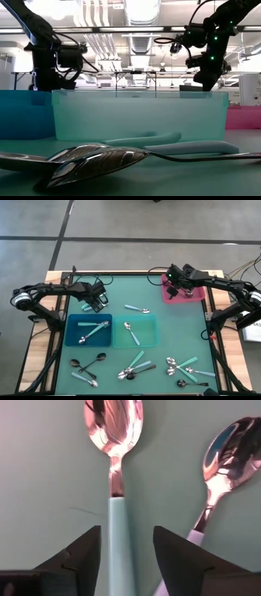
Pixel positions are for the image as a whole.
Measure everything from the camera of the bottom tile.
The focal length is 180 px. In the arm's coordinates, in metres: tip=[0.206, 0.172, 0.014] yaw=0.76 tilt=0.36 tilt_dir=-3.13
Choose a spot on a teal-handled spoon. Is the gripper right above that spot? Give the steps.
Teal-handled spoon: pixel (116, 467)
Where the gripper would land: (134, 524)
Error right in the image ≈ -0.012 m
Error up in the image ≈ 0.041 m
Image right, in the arm's axes = (cos(yaw), sin(yaw)) = (cos(0.76), sin(0.76)) = (0.725, 0.689)
Image up, in the arm's axes = (-sin(yaw), cos(yaw)) = (-0.689, 0.725)
Move = error right × image right + error up × image up = -0.012 × (0.725, 0.689) + 0.041 × (-0.689, 0.725) = (-0.037, 0.021) m
New position = tip + move = (0.206, 0.172) + (-0.037, 0.021) = (0.169, 0.193) m
Length of the move = √((-0.037)² + 0.021²) = 0.043 m
Lined up (within 0.02 m)? 0.043 ≥ 0.02, so no
